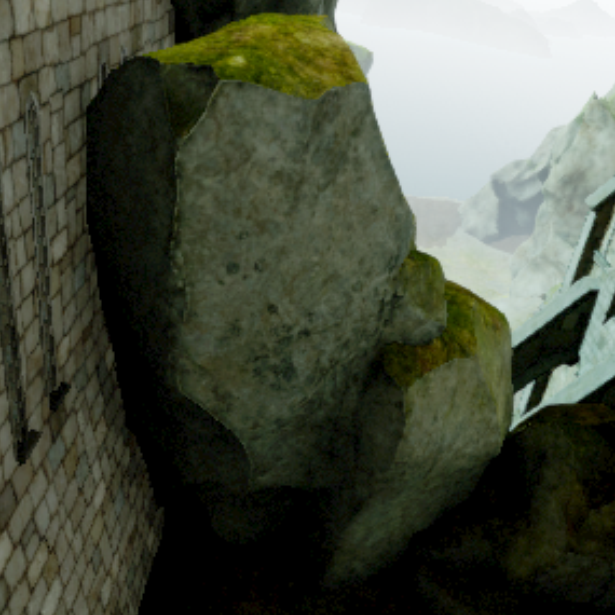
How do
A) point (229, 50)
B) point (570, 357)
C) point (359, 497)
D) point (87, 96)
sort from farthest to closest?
1. point (570, 357)
2. point (359, 497)
3. point (87, 96)
4. point (229, 50)

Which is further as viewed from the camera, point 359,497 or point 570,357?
point 570,357

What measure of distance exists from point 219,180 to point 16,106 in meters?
1.96

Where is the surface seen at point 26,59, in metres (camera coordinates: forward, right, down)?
(6.62, -2.62, -2.29)

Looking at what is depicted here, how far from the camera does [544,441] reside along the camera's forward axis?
11357 millimetres

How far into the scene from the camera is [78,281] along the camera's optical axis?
896 centimetres

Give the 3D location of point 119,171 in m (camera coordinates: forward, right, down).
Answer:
(7.96, -2.13, -1.51)

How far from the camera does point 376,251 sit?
8.58m

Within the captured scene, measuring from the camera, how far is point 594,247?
25795 millimetres

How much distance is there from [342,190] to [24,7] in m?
3.55

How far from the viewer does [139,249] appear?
26.0 feet

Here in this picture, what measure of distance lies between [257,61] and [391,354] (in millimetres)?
4207

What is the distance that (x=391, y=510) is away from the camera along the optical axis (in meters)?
10.7

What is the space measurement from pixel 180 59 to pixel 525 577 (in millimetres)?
9198

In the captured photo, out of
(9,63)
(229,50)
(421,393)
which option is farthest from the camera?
(421,393)

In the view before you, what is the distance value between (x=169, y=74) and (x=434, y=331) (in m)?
4.83

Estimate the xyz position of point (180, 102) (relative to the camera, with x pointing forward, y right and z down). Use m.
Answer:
(6.99, -1.26, -2.00)

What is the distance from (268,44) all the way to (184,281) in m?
2.62

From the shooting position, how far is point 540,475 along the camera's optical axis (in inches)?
446

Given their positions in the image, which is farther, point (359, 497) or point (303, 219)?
point (359, 497)

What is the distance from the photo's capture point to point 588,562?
34.7 ft

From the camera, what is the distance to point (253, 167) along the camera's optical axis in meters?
7.18

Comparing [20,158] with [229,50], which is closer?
[20,158]
